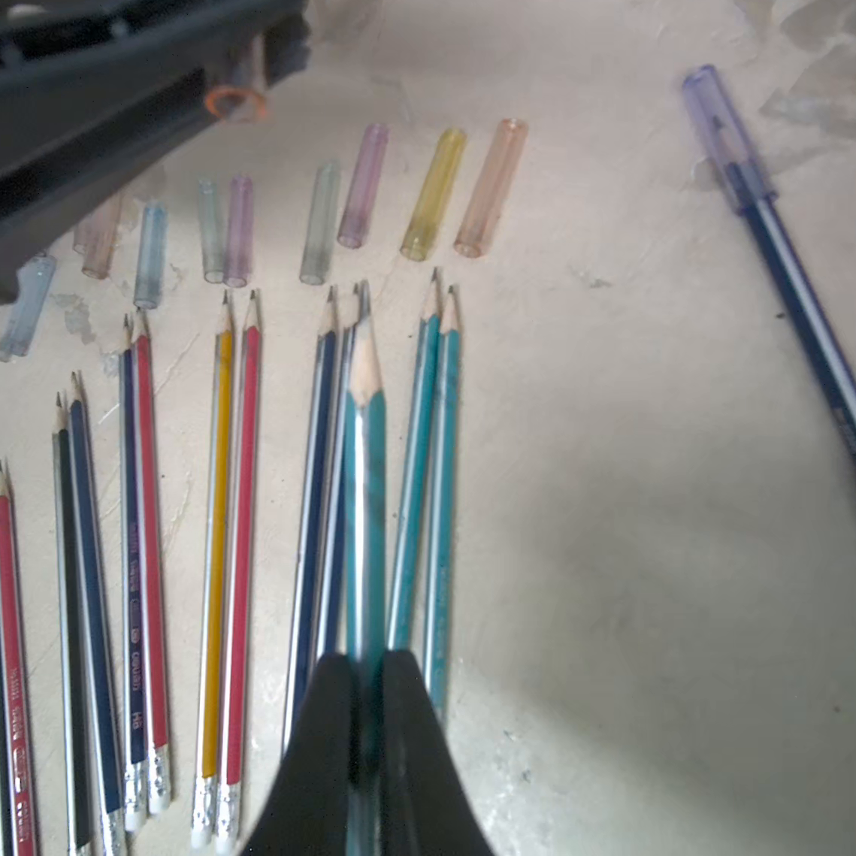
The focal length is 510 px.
(1) how do i move the hand so it points straight at the capped pen at (845, 385), left/right and up/down
[m]
Solution: right 0.127 m / up 0.031 m
(2) How far must the end effector move forward until its tips are level with the pencils at (219, 502), in m?
Solution: 0.095 m
(3) Does the end effector need a leftward or rightward shift to align with the pencils at (219, 502)?
Solution: left
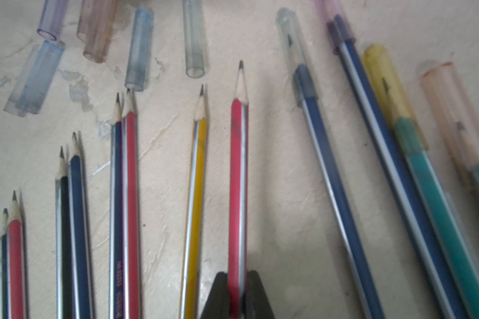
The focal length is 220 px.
(4) how do i move the hand so it points straight at the outermost capped pencils at (450, 237), left/right and up/down
[m]
Solution: right 0.078 m / up 0.031 m
